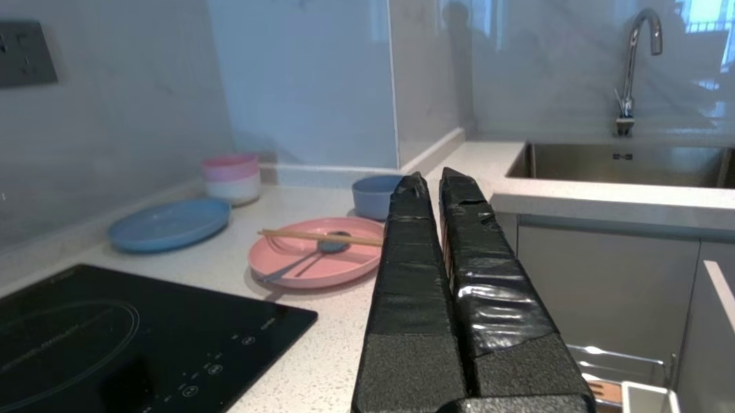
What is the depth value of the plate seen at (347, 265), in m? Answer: roughly 0.602 metres
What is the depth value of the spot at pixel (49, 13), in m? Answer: roughly 0.695 metres
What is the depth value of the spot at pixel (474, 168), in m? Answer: roughly 1.031 metres
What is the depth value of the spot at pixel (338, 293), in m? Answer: roughly 0.554 metres
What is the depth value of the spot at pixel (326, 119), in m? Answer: roughly 0.923 metres
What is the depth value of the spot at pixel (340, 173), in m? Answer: roughly 0.938 metres
